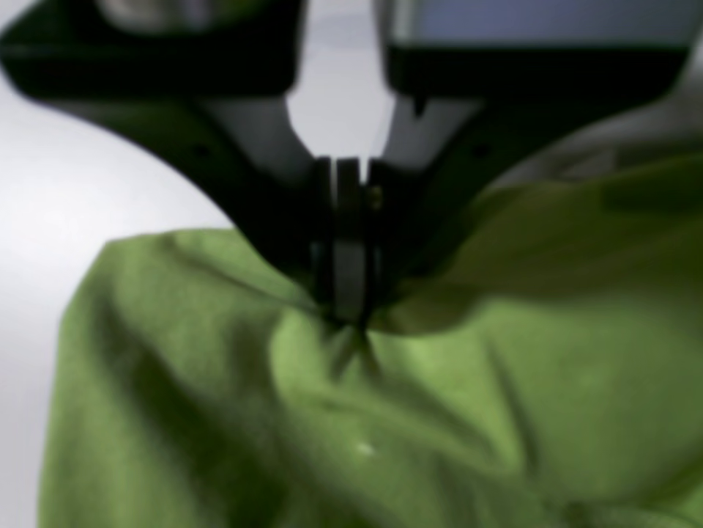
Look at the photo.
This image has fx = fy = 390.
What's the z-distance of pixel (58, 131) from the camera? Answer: ~15.0 centimetres
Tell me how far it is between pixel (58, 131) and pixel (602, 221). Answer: ~19.4 centimetres
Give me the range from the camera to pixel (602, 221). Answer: ~12.3 centimetres
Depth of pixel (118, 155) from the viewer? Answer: ~14.6 centimetres
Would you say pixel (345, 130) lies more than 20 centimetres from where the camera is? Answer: no
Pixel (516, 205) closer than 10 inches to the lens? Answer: yes
